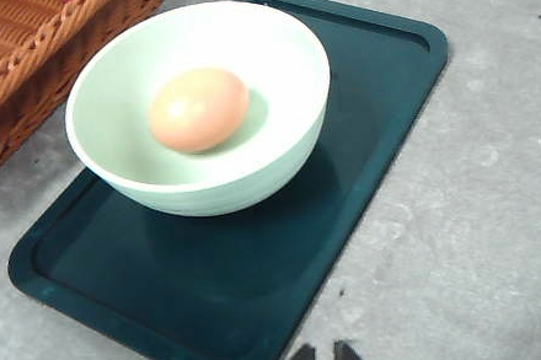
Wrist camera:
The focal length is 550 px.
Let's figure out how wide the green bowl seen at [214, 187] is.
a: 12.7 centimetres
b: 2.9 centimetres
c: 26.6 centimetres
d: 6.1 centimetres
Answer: a
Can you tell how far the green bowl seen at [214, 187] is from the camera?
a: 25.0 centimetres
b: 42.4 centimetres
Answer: a
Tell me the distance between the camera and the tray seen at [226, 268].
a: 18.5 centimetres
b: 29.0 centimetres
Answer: b
